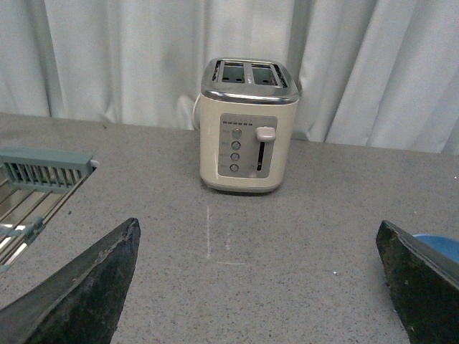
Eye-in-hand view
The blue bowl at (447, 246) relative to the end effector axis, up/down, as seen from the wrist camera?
195mm down.
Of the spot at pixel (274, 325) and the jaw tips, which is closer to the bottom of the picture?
The spot at pixel (274, 325).
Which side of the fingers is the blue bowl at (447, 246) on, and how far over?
272mm to the right.
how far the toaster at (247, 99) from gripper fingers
333mm.
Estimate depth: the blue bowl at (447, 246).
366mm.
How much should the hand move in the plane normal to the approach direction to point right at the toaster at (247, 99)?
17mm to the right and 43mm down.
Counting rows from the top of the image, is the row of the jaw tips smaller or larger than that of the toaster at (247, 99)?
Larger.
